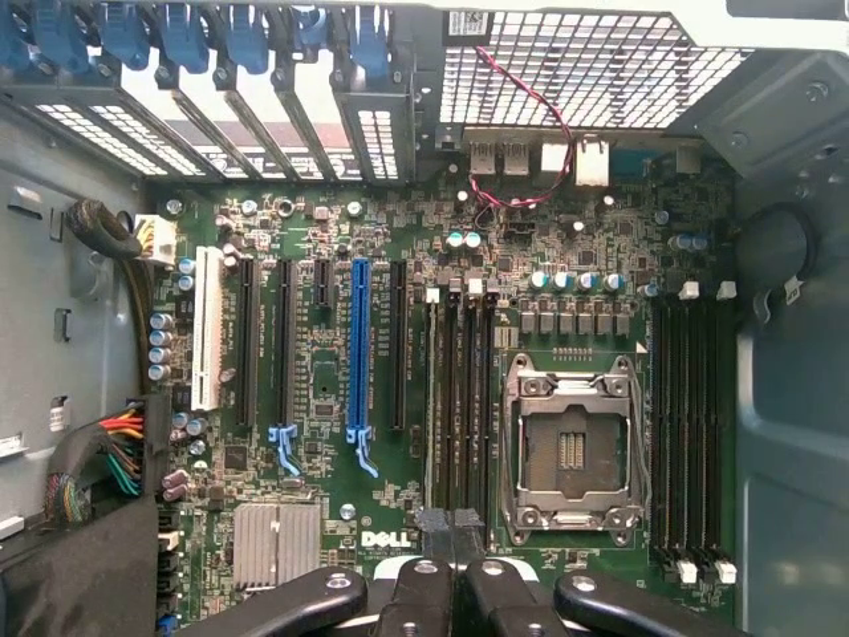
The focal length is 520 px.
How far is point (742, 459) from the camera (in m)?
0.284
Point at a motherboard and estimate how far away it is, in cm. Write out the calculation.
Location: (388, 354)
Edges: (167, 393), (731, 390)
Apparent span = √((731 − 167)² + (393 − 390)²) = 564 px
Real span ≈ 31.2 cm
Distance = focal length × real span ÷ apparent span = 520 × 31.2 ÷ 564 = 28.8 cm
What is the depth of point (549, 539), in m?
0.286
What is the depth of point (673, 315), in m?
0.288
